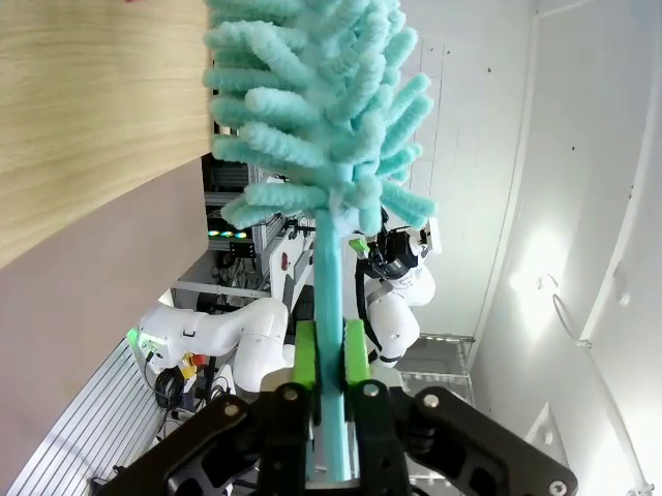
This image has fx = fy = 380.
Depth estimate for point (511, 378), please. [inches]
112.6 in.
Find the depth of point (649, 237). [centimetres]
135.4 cm.
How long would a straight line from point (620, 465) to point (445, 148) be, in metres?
2.831 m.
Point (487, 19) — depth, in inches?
101.4 in.
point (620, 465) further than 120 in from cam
No.
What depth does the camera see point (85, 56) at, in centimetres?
12.7 cm.
